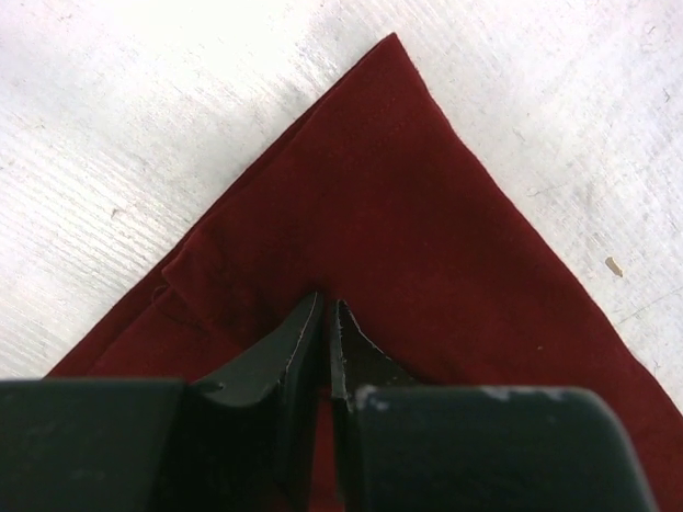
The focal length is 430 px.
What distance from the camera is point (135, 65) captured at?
0.434ft

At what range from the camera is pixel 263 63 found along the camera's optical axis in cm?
13.9

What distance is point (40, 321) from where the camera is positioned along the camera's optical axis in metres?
0.15

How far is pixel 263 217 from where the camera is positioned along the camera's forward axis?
0.15m

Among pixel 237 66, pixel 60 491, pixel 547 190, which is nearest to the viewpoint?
pixel 60 491

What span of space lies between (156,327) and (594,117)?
0.590 ft

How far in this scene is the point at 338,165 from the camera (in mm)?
146

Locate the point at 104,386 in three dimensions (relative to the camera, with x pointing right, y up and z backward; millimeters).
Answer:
(-19, -10, -34)

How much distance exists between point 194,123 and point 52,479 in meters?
0.13

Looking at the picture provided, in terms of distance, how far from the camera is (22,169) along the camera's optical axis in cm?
13.4

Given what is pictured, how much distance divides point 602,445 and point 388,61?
13.5 cm

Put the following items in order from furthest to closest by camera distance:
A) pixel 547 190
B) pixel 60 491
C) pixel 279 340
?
pixel 547 190, pixel 279 340, pixel 60 491

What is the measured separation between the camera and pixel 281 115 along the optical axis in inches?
5.67

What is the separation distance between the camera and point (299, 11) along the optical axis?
0.14 metres

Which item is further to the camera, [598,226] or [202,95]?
[598,226]

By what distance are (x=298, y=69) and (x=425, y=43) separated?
0.146 feet

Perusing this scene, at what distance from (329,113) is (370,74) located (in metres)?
0.02

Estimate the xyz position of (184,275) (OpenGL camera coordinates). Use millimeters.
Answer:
(-53, -7, -144)

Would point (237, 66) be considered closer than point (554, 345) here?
Yes

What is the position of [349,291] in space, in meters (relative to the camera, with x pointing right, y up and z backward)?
(0.003, -0.013, -0.159)

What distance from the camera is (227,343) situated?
15.4 cm

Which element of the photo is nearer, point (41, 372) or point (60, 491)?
point (60, 491)

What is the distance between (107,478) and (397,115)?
136 mm
